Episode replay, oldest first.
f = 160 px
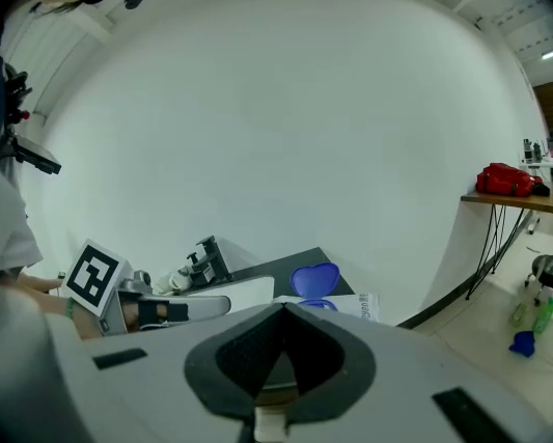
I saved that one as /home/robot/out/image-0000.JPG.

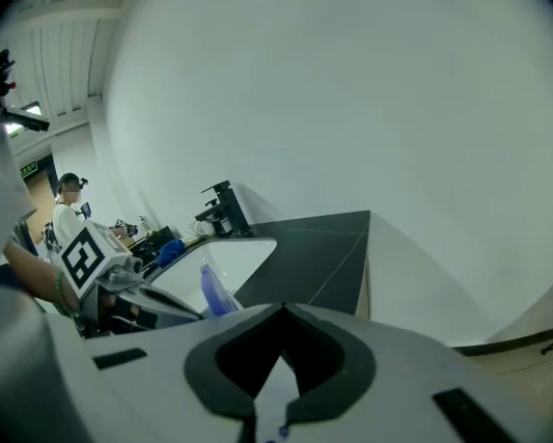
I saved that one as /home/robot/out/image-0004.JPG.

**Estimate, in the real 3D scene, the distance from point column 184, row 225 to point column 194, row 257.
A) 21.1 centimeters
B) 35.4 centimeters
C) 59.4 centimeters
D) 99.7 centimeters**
B

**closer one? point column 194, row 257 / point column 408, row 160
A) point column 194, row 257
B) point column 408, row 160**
B

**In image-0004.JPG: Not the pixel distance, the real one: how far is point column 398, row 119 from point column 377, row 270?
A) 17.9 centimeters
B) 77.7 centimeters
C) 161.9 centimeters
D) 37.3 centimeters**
D

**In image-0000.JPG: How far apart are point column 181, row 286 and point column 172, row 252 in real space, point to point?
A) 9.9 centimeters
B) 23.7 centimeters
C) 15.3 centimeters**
C

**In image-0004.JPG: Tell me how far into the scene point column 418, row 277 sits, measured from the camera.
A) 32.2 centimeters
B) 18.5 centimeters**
A

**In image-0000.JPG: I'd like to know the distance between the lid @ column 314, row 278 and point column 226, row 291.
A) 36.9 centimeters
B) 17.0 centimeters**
A

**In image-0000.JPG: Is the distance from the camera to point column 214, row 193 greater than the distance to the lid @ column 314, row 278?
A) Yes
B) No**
A

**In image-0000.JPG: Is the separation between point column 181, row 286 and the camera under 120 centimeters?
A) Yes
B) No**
A

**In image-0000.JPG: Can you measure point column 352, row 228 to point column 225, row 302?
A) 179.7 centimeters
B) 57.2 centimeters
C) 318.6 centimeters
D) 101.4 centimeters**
B

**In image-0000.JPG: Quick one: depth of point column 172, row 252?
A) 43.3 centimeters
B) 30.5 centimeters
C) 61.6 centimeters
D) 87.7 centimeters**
C

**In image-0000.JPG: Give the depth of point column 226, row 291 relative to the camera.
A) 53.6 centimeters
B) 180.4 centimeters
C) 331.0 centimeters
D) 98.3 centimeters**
A

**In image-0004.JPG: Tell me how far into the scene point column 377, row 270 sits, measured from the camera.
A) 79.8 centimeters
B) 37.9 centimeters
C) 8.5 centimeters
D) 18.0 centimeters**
B

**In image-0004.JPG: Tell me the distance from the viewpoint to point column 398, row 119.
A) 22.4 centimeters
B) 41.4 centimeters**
A

